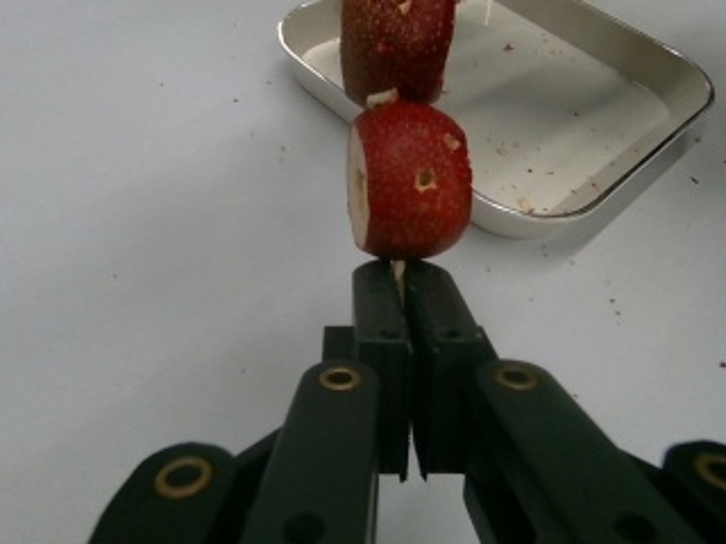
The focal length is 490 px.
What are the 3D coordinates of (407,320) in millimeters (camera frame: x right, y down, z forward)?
(8, 9, 91)

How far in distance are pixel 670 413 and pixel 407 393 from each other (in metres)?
0.108

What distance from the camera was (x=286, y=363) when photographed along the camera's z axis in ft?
0.455

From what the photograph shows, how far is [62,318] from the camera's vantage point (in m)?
0.138

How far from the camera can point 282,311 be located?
0.485 ft

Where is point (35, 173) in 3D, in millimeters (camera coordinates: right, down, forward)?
(-115, -34, 167)

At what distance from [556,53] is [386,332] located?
226 millimetres

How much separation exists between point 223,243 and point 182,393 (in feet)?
0.168

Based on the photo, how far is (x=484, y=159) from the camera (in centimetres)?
19.5

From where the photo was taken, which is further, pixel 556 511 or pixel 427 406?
pixel 427 406

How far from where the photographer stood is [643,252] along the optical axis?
0.181 metres

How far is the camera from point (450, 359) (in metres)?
0.074

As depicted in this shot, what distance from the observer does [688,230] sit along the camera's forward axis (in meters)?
0.190

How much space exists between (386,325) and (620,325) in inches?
4.44

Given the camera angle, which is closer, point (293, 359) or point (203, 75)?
point (293, 359)

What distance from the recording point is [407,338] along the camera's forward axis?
78 mm

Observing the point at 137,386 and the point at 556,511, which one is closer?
the point at 556,511
